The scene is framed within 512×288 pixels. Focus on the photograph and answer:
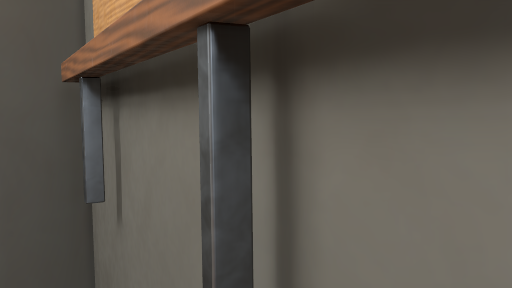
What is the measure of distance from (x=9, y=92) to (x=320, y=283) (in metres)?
1.700

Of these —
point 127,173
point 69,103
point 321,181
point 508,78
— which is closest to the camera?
point 508,78

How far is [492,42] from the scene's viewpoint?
1.184 ft

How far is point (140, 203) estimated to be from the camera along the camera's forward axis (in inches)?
51.58

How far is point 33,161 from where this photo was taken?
1906 millimetres

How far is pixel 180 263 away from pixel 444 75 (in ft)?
2.568

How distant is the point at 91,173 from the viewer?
147.1 cm

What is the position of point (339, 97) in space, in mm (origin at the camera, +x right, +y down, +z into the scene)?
(94, -52, 525)

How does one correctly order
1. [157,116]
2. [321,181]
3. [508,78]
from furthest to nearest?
1. [157,116]
2. [321,181]
3. [508,78]

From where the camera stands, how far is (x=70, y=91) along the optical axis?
1.958 m

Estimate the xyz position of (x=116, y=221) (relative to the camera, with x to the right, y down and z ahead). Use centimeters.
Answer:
(-48.0, 26.7, 160.2)

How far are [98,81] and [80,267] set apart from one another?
956mm

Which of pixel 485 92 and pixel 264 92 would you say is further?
pixel 264 92

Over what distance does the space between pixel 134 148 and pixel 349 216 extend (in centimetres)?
94.0

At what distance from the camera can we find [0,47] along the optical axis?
71.87 inches

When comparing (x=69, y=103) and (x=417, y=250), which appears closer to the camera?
(x=417, y=250)

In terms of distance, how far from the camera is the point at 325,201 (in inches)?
21.94

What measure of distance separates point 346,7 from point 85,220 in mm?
1792

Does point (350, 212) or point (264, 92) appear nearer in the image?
point (350, 212)

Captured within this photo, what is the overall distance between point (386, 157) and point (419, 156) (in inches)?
1.65

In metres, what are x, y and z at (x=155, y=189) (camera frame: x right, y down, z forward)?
(-0.254, 0.115, 1.175)

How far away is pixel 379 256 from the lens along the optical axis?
0.481 metres

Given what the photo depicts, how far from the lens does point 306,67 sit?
57.9 cm
